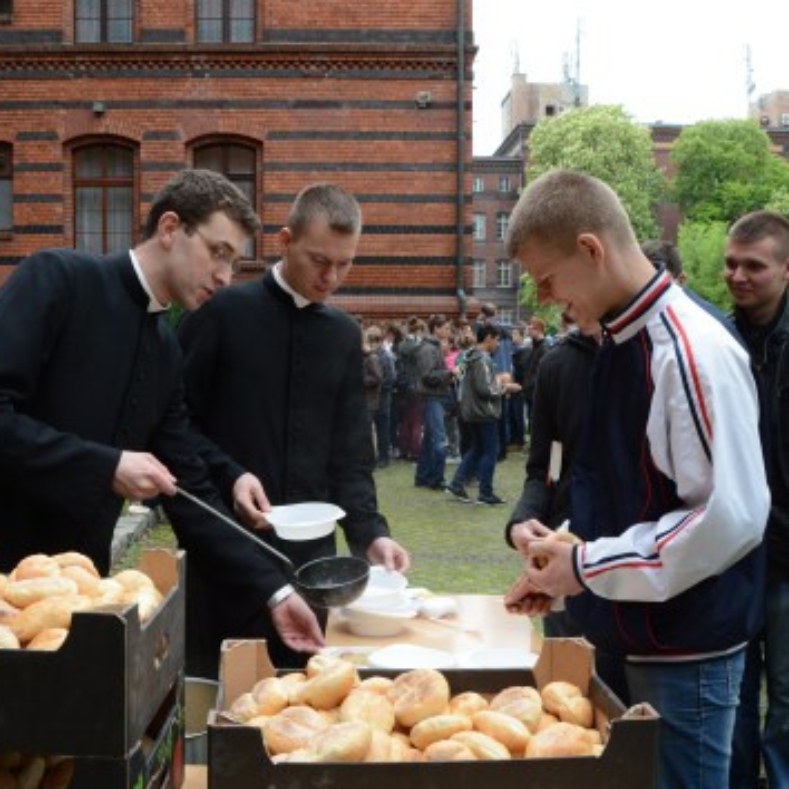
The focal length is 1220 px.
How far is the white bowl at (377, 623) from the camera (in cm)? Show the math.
Endpoints: (339, 618), (412, 622)
Real size ≈ 22.0 cm
Size in pixels = √((412 - 339)² + (622 - 618)²) = 73 px
Depth = focal length · real size / size in pixels = 1220 · 22.0 / 73 = 367.7 cm
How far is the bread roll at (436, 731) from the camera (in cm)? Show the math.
Endpoints: (410, 743), (467, 716)
Real size ≈ 10.7 cm
Size in pixels = √((467 - 410)² + (743 - 716)²) = 63 px
Depth = focal length · real size / size in pixels = 1220 · 10.7 / 63 = 207.2 cm
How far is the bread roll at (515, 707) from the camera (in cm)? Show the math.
Endpoints: (491, 699), (540, 725)
Real size ≈ 10.0 cm
Size in pixels = √((540 - 491)² + (725 - 699)²) = 55 px
Depth = focal length · real size / size in pixels = 1220 · 10.0 / 55 = 221.8 cm
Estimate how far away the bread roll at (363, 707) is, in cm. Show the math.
Endpoints: (338, 708), (395, 724)
Real size ≈ 10.4 cm
Size in pixels = √((395 - 338)² + (724 - 708)²) = 59 px
Depth = focal length · real size / size in pixels = 1220 · 10.4 / 59 = 215.1 cm
